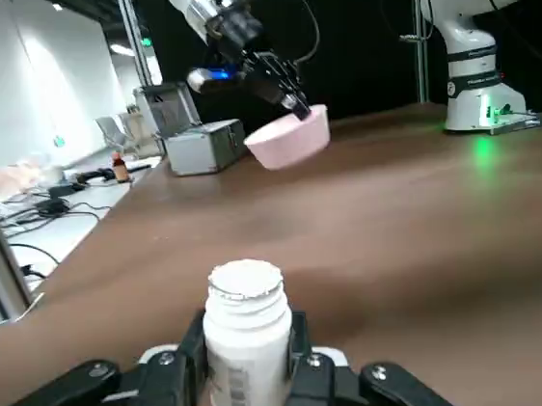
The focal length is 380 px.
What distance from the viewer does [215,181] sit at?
102.5cm

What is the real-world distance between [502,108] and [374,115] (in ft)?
2.16

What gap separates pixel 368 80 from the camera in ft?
5.37

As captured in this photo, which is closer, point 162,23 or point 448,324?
point 448,324

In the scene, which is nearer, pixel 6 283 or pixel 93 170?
pixel 6 283

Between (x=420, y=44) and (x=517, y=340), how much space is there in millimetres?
1542

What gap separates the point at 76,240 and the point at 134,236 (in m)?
0.15

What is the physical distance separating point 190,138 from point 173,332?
770 millimetres

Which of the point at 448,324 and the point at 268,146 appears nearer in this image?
the point at 448,324

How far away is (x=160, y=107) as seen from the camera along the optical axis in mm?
1189

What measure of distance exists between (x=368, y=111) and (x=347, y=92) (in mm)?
132

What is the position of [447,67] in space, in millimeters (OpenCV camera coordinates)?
(476, -368, 1008)

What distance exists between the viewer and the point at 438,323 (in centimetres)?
34.9

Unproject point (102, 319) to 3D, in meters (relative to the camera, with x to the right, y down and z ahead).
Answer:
(-0.213, 0.148, 0.469)

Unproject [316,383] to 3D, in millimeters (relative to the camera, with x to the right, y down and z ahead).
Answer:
(12, 47, 97)

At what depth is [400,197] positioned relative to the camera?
663 millimetres

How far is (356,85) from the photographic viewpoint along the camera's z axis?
1639 mm

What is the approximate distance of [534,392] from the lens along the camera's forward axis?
0.27 m

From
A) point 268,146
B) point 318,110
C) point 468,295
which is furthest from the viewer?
point 318,110

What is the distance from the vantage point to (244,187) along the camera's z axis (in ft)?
3.01

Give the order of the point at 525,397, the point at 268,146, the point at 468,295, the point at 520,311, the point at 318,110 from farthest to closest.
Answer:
1. the point at 318,110
2. the point at 268,146
3. the point at 468,295
4. the point at 520,311
5. the point at 525,397

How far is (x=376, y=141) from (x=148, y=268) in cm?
78.1

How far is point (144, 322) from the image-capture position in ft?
1.46
